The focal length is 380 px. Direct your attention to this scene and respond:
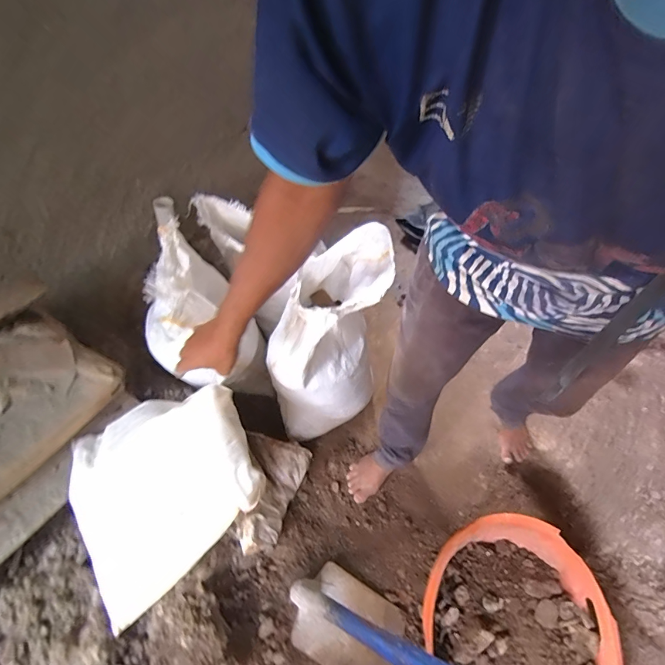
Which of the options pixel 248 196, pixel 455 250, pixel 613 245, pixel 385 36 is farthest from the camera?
pixel 248 196

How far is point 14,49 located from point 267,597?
1.211 meters

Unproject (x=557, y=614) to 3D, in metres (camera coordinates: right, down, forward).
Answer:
(0.482, 0.603, 0.816)

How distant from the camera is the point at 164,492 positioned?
76.9 cm

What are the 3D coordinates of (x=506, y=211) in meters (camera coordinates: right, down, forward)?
(0.139, -0.096, 0.305)

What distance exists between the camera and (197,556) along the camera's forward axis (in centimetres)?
75.6

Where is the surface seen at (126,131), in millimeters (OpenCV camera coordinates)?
(-560, -549, 1039)

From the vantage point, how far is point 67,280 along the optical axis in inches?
43.26

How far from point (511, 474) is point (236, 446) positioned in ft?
2.752

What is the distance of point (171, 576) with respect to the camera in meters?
0.743

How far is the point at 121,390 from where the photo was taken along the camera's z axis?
0.958 m

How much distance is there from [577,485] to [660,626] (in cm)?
33.1

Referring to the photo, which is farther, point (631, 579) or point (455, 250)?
point (631, 579)

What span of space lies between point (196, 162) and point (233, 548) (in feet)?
3.891

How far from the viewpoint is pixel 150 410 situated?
79.9 cm

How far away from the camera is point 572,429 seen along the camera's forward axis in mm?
1218

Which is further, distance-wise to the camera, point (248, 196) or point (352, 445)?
point (248, 196)

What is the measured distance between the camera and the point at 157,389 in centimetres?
108.3

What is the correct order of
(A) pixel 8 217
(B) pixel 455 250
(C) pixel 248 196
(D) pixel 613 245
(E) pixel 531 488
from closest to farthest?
(D) pixel 613 245 → (B) pixel 455 250 → (A) pixel 8 217 → (E) pixel 531 488 → (C) pixel 248 196

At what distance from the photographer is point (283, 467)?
1000 mm

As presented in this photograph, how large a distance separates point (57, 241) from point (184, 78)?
1.926 feet

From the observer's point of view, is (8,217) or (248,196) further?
(248,196)

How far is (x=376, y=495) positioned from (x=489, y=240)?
0.867 metres
